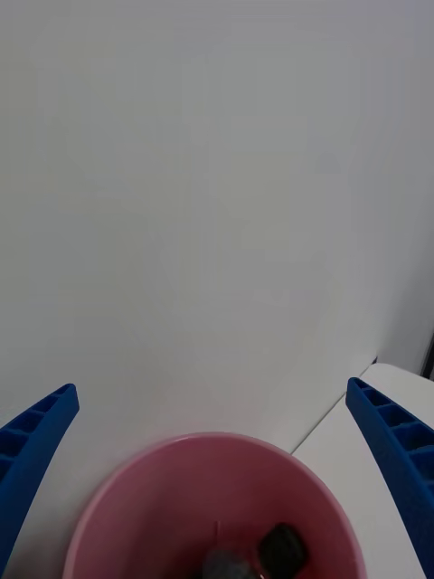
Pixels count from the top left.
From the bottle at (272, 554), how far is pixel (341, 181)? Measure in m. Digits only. 0.338
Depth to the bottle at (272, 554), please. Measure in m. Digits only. 0.267
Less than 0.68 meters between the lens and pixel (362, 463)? Yes.
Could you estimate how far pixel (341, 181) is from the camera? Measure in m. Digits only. 0.364
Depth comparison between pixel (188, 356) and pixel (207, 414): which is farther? pixel (207, 414)
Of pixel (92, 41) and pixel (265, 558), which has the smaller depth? pixel (92, 41)
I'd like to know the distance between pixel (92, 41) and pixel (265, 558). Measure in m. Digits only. 0.347
